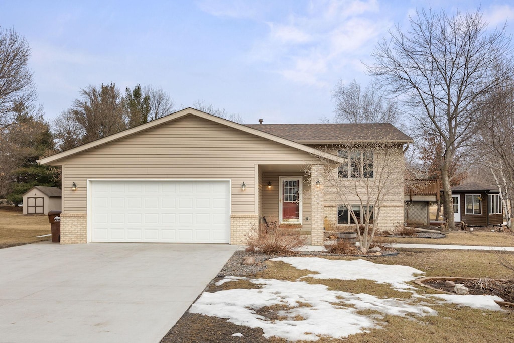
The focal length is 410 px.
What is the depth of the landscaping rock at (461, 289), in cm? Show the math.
Endpoints: (453, 290), (468, 290)
Actual size ≈ 25.8 cm
Size in pixels = 468 - 453 = 15 px
Distance from the camera = focal length · actual size / size in pixels = 410 · 25.8 / 15 = 705.2 cm
